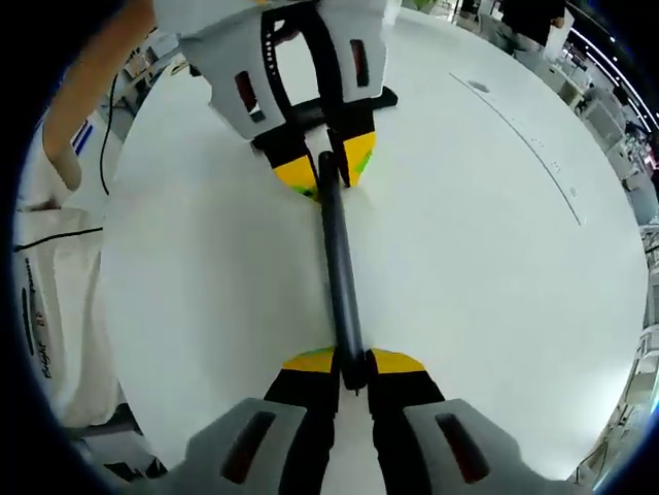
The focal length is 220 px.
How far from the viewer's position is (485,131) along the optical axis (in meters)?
0.182

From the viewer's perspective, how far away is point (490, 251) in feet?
0.459

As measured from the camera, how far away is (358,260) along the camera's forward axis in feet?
0.452

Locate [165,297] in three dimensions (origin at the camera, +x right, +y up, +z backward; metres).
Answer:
(-0.149, -0.037, -0.128)

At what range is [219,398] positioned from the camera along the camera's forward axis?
0.108 meters

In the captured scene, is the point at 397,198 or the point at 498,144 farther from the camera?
the point at 498,144

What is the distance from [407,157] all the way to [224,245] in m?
0.160

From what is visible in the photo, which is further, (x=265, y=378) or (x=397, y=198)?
(x=397, y=198)

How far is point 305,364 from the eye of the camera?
8.5cm

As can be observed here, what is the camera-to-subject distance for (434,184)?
0.156 meters

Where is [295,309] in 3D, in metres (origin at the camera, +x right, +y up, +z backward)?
(-0.032, -0.035, -0.129)

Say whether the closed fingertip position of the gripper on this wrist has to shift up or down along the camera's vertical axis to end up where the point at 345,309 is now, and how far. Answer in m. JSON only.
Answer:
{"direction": "up", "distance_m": 0.025}

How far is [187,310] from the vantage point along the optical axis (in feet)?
0.413

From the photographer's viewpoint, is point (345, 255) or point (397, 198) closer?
point (345, 255)

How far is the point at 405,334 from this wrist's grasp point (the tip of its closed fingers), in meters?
0.025

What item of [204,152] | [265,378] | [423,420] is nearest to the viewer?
[423,420]

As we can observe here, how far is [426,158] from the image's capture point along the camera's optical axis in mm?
164

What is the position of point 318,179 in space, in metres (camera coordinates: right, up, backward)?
(-0.018, 0.047, -0.134)

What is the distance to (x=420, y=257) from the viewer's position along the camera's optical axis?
0.454 ft

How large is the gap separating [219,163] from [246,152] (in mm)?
29

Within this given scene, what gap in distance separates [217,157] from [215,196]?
4.9cm

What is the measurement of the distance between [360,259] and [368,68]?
0.111 meters

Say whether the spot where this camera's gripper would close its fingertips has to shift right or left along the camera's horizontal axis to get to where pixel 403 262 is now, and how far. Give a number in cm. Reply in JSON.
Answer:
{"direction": "right", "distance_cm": 2.5}

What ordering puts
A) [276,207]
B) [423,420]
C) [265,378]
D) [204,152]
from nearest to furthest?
[423,420] → [265,378] → [276,207] → [204,152]

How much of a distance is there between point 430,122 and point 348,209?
0.449 feet

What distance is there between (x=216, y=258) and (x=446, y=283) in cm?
16.2

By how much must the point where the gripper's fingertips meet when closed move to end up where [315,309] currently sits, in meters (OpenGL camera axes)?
(-0.031, 0.020, -0.001)
